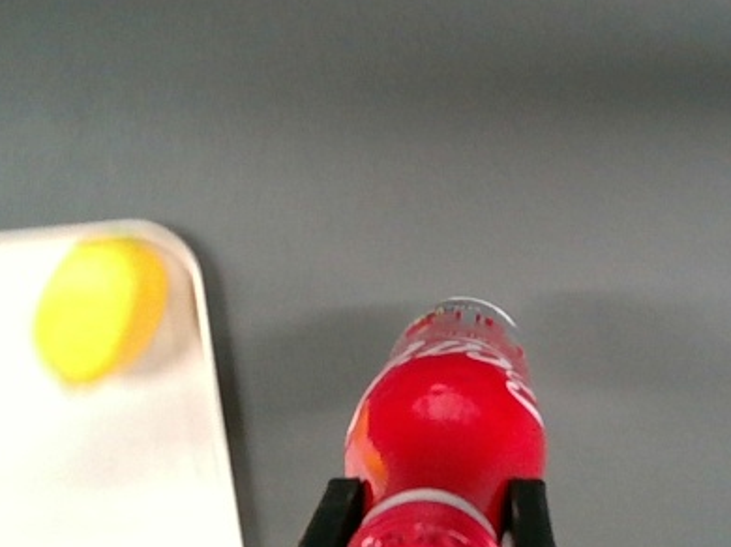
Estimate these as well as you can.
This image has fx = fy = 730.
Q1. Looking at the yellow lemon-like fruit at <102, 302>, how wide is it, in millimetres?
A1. 57mm

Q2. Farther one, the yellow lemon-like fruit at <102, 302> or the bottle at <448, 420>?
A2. the yellow lemon-like fruit

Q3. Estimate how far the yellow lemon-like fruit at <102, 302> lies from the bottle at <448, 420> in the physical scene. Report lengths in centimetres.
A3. 24.7cm

